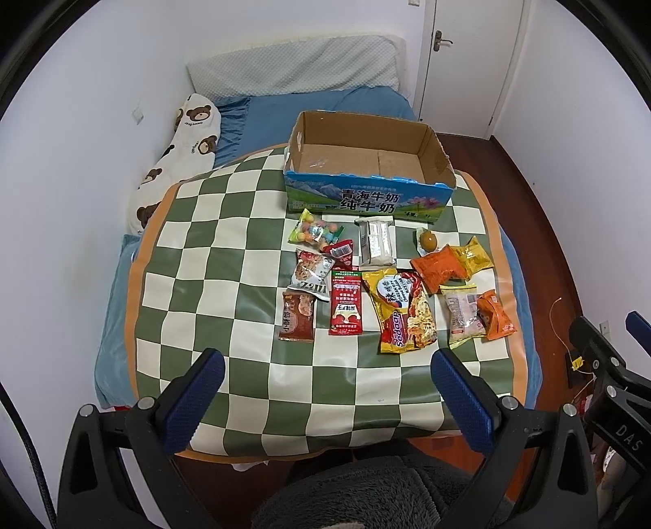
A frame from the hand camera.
Q: Would a person carrying the small red packet near column 346, row 281 over to the yellow noodle packet near column 473, row 258 have to move it toward the right or the left side of the photo?
A: right
Q: Taking the cardboard box near column 356, row 164 as reference, does the yellow noodle packet near column 473, row 258 lie to the right or left of it in the picture?
A: right
Q: Given a maximum jaw aperture of 7 cm, is the small red packet near column 346, row 281 narrow enough to be grasped between the jaws?
A: yes
Q: To get to the cardboard box near column 356, row 164, does the small red packet near column 346, row 281 need to travel up or down in the frame?
A: up
Q: Going by the picture alone, is the cardboard box near column 356, row 164 up or down from the yellow noodle packet near column 473, row 258? One word.
A: up
